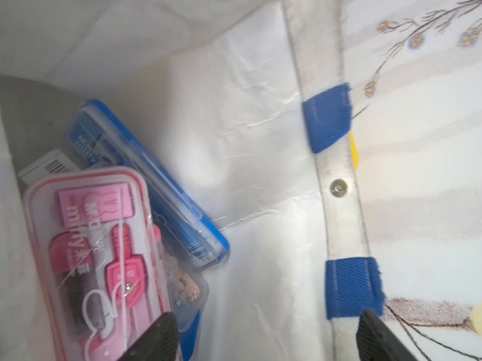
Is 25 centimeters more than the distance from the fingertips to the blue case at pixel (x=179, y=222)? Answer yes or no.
Yes.
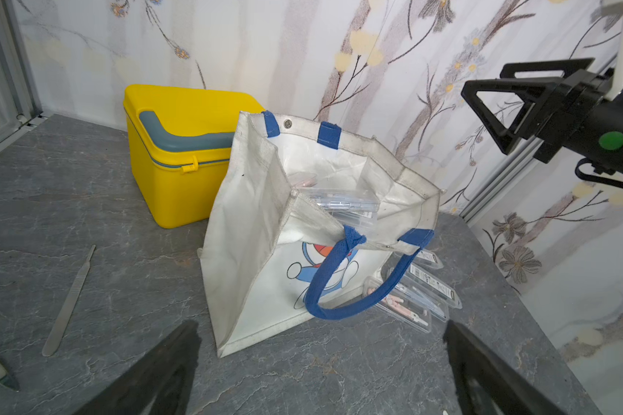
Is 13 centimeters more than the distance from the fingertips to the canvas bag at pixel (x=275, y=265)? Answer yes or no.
No.
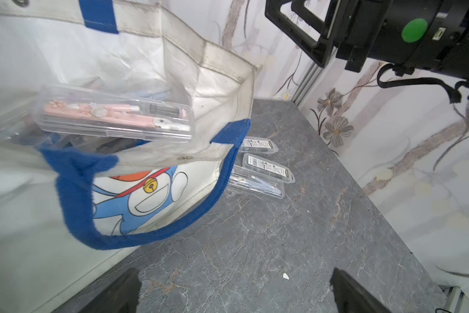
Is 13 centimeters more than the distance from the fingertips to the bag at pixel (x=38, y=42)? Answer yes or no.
No.
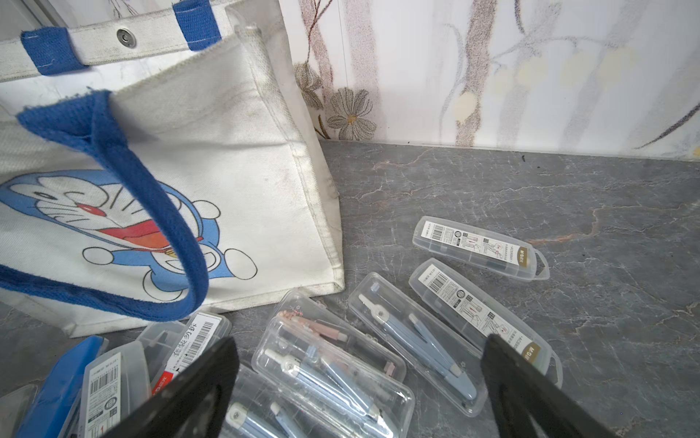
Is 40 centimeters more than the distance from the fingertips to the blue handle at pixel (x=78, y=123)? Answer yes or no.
Yes.
